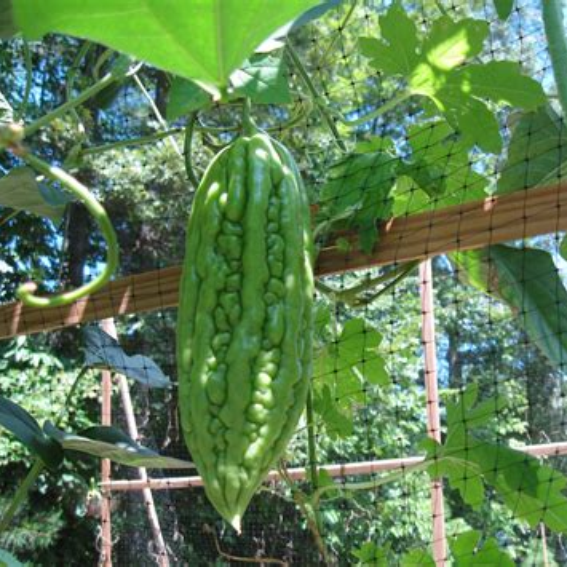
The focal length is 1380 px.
What's the straight distance from the bitter melon located at (x=245, y=320) over to the curled tendril located at (x=104, y=227), in cm?
8.5 centimeters

Is it the bitter melon located at (x=245, y=320) or the sunlit leaf located at (x=112, y=448) that's closer to the camera?
the bitter melon

Distance, the sunlit leaf located at (x=112, y=448) to the large lobed leaf located at (x=499, y=470), in cm?
25.3 centimeters

How far away does the curled tendril located at (x=104, y=227) sit from the point where this was shot, in cm?
65.0 centimeters

How much is the distance from the surface at (x=195, y=307) to the surface at (x=253, y=202), in cm?
6.1 centimeters

